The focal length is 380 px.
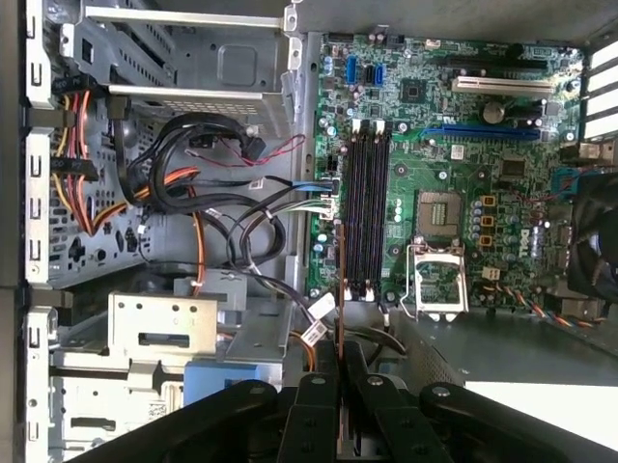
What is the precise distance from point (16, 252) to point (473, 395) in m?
0.22

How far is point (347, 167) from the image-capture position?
0.35 meters

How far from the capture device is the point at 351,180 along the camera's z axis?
13.55 inches

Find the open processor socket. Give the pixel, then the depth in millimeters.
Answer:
(436, 217), 353 millimeters

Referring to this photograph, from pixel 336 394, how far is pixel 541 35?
37.0cm

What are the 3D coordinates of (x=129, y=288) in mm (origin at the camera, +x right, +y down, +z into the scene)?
(-132, 39, 279)

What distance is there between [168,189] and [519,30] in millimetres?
332

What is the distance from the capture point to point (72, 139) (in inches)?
8.22

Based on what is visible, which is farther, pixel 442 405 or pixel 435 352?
pixel 435 352

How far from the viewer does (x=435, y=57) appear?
34.2 cm

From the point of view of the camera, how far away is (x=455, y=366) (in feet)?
0.79

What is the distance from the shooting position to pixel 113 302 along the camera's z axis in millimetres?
207

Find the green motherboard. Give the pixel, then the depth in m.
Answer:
(483, 145), 0.349 m

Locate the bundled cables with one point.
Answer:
[167, 198]

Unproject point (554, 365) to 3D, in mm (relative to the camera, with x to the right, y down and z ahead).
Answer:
(162, 86, 249)

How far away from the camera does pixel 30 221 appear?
197 mm

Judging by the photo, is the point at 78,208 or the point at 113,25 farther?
the point at 113,25

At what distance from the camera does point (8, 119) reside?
191 millimetres

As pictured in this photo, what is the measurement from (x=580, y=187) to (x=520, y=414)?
278mm

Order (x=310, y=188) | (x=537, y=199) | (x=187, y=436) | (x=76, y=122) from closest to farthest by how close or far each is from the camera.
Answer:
(x=187, y=436) < (x=76, y=122) < (x=310, y=188) < (x=537, y=199)

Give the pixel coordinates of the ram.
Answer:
(340, 280)
